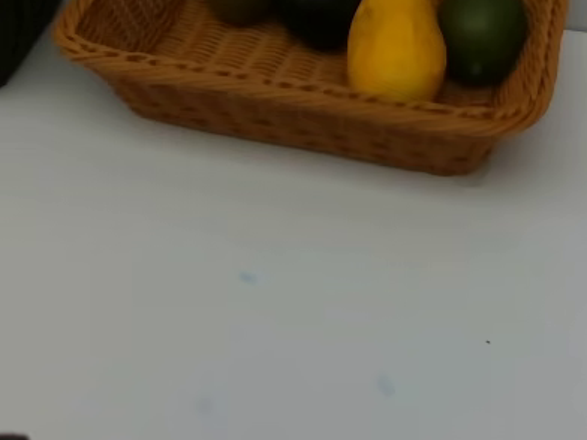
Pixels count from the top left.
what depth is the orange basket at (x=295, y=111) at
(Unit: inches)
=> 21.5
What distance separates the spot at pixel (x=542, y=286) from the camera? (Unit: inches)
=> 20.0
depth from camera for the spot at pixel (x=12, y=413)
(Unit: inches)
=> 17.8
